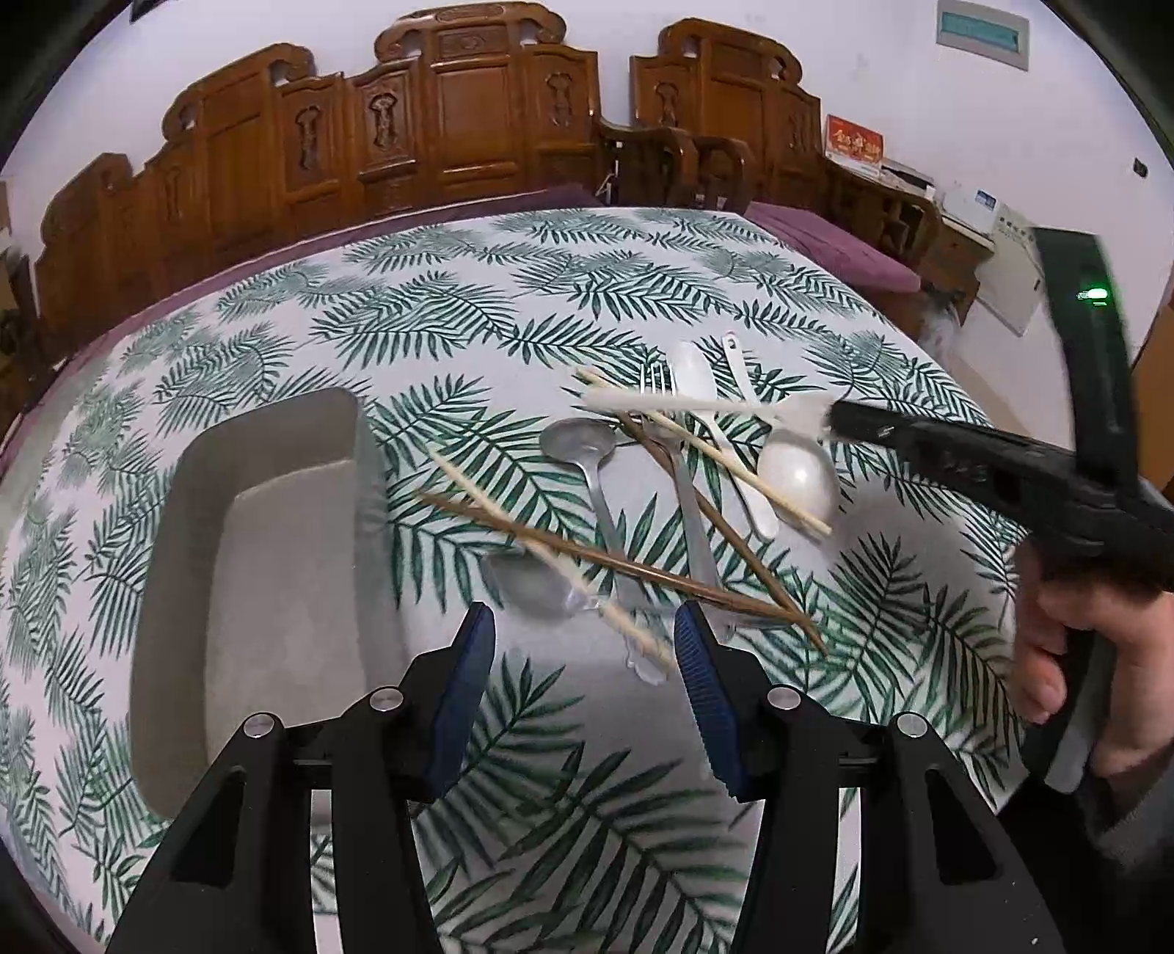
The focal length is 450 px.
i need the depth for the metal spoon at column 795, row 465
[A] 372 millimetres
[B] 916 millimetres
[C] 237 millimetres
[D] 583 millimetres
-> C
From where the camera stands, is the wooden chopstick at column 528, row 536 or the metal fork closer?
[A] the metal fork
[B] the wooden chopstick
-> B
